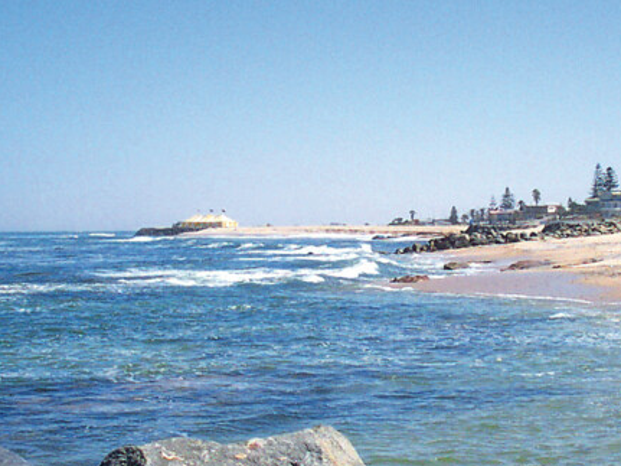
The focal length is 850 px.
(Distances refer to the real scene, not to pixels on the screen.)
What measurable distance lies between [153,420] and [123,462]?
482 cm

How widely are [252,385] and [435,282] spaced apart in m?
15.2

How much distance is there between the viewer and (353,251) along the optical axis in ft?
173

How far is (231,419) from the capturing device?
7817 mm

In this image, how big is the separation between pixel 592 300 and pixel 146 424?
11773 mm

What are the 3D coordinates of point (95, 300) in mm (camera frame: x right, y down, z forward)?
(-5234, 1668, 21362)

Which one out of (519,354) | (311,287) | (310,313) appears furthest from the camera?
(311,287)

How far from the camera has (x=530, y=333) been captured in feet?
41.1

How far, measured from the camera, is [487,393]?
8.43 metres

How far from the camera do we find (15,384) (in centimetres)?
994

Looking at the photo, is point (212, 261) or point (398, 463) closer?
point (398, 463)

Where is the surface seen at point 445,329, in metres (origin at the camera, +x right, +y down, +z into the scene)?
(2.21, 1.57, 13.60)

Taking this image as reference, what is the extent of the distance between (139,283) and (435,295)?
36.0 ft

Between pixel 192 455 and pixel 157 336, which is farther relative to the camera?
pixel 157 336

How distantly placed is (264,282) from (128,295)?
502cm

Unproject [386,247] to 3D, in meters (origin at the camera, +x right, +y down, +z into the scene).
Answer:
(5.87, 1.11, 64.17)

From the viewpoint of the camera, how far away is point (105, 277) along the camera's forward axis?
100 ft

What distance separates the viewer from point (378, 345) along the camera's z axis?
1211cm

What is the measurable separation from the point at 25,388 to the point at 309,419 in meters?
3.70

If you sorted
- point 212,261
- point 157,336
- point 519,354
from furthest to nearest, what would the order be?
1. point 212,261
2. point 157,336
3. point 519,354

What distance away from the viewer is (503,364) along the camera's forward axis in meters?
10.0

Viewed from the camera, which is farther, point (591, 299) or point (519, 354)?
point (591, 299)

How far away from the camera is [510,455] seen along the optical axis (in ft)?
20.3
